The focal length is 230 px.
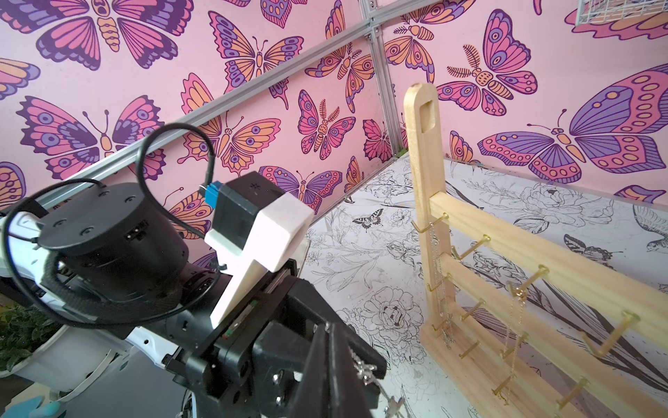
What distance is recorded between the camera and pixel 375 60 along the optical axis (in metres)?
0.750

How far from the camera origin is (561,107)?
18.35 inches

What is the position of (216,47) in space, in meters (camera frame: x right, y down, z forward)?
(-0.258, -0.341, 0.545)

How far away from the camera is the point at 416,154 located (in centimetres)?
21.1

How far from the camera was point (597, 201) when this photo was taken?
45.2cm

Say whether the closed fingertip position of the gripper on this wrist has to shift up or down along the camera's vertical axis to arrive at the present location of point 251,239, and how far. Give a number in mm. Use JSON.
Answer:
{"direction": "up", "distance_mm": 31}

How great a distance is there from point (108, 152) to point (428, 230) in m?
0.653

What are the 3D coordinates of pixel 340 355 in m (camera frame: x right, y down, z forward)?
(0.004, 0.045, 0.076)

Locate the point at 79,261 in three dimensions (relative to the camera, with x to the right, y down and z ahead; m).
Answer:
(-0.151, 0.032, 0.143)

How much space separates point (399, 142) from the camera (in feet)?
2.912

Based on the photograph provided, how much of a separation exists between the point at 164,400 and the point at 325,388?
62.7cm

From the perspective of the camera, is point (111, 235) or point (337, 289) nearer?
point (111, 235)

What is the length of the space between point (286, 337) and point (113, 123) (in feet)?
1.986

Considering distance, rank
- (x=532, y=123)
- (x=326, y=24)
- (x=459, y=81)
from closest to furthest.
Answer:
(x=532, y=123), (x=459, y=81), (x=326, y=24)

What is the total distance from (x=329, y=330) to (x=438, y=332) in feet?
1.158

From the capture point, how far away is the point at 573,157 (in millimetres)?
489

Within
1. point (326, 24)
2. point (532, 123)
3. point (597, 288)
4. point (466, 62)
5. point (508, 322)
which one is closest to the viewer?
point (597, 288)

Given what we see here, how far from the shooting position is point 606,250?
1.266ft

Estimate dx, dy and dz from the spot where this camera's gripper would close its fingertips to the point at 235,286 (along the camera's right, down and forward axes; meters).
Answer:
(-0.060, -0.002, 0.054)

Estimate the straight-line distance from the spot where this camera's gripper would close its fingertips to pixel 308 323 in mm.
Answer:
79

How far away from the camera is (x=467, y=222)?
0.685 ft

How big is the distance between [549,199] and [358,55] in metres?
0.609

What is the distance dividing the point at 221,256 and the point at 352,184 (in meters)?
0.749

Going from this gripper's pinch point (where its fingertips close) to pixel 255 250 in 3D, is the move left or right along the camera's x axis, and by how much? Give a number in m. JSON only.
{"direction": "left", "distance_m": 0.044}

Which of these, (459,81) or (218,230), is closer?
(218,230)

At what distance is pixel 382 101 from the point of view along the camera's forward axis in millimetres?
821

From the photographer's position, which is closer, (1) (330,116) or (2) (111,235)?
(2) (111,235)
